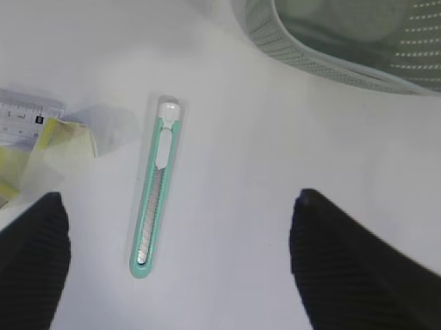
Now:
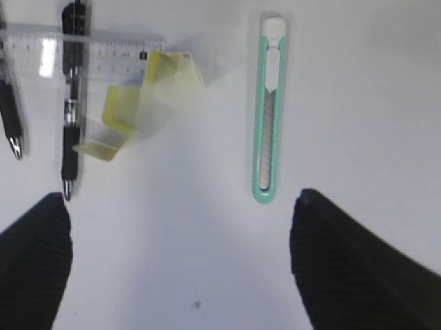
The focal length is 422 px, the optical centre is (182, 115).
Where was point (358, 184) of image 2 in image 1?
[228, 264]
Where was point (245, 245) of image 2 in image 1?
[115, 321]
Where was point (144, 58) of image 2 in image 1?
[40, 122]
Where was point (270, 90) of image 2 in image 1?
[159, 168]
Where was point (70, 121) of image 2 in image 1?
out of view
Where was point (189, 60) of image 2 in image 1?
[85, 130]
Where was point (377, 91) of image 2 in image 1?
[251, 180]
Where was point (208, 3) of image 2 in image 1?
[111, 80]
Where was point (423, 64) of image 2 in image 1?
[289, 161]
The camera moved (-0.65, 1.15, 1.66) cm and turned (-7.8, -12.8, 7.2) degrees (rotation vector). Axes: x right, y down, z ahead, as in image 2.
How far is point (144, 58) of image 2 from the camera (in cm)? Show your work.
Same point in image 1: (40, 122)
Lens distortion: small
Without the rotation = (40, 122) rotated by (7.8, 12.8, -7.2) degrees = (137, 77)
Parallax in y = 77 - 58 = 19 px
Pixels from centre = 77 - 115 = -38 px
Depth = (focal length · move down - pixels from centre · move ahead) / parallax = (422 · 1.15 - (-38) · 1.66) / 19 = (485.3 - (-63.08)) / 19 = 548.38 / 19 = 28.9 cm
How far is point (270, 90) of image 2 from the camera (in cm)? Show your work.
Same point in image 1: (159, 168)
Lens distortion: small
Without the rotation = (159, 168) rotated by (7.8, 12.8, -7.2) degrees = (257, 107)
Parallax in y = 107 - 90 = 17 px
Pixels from centre = 107 - 115 = -8 px
Depth = (focal length · move down - pixels from centre · move ahead) / parallax = (422 · 1.15 - (-8) · 1.66) / 17 = (485.3 - (-13.28)) / 17 = 498.58 / 17 = 29.3 cm
